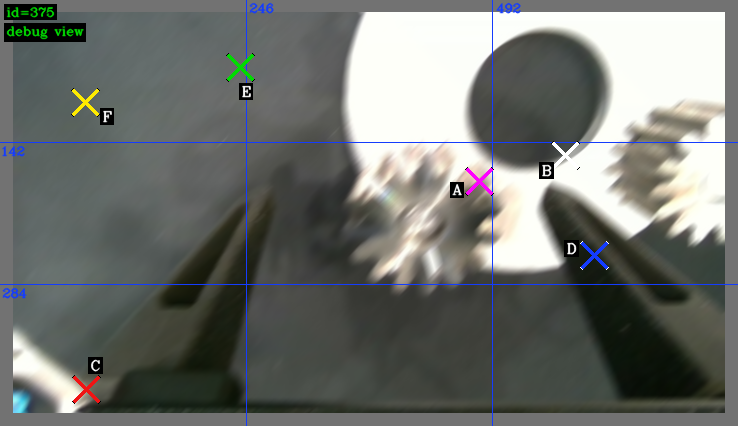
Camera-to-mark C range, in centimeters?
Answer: From the viewpoint of this photo, mark C is 6.3 centimeters away.
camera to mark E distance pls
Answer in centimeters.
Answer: From the look of it, mark E is 14.6 centimeters from the camera.
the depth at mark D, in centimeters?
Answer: From where the picture was taken, mark D is about 9.3 centimeters away.
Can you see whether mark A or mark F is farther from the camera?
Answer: Of the pair mark A and mark F, the one farther out is mark F.
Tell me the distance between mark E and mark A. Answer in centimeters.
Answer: The vector from mark E to mark A has a length of 10.6 centimeters.
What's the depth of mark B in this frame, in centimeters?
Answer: The depth of mark B is 14.4 centimeters.
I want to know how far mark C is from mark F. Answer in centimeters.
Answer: In the real scene, mark C and mark F are separated by 14.5 centimeters, point to point.
